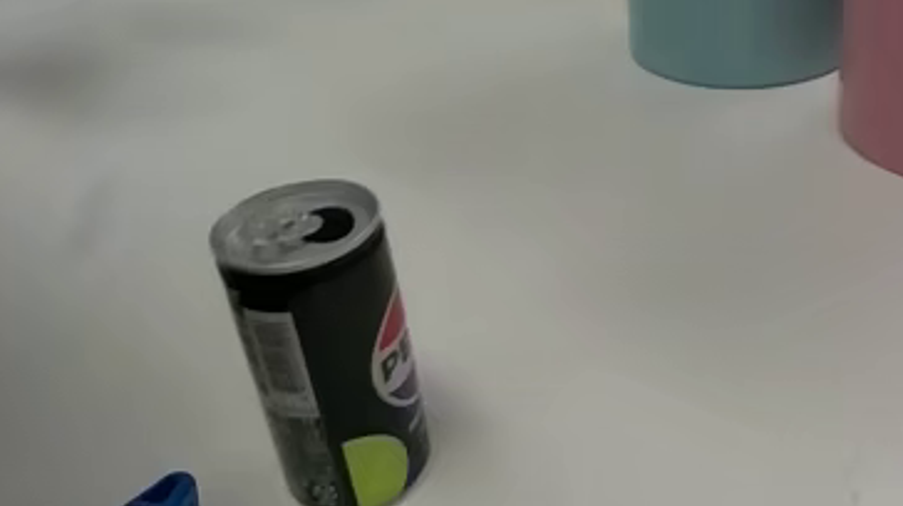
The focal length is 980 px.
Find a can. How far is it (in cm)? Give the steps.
Pixel: (328, 348)
Edge pixels: (250, 374), (406, 324)
Apparent size = √((406 - 250)² + (374 - 324)²) = 164 px
Physical size ≈ 5.1 cm
Depth = focal length × physical size / apparent size = 980 × 5.1 / 164 = 30.5 cm
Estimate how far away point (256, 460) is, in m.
0.358
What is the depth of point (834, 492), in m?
0.323
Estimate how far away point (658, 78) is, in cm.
62.1
